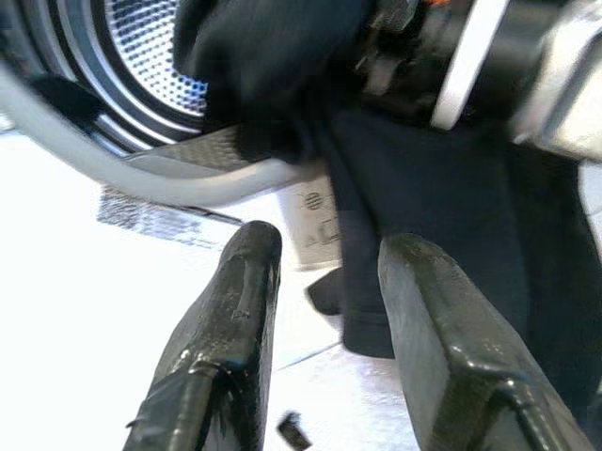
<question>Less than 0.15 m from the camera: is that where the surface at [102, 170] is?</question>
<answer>No</answer>
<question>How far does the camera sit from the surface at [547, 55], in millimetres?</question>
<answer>131 mm</answer>
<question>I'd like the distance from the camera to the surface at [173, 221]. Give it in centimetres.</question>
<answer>24.5 cm</answer>
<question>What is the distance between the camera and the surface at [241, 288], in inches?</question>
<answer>2.6 in</answer>
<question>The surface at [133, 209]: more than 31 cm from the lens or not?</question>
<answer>No</answer>
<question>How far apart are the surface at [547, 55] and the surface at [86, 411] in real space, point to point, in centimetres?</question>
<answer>29.2 cm</answer>
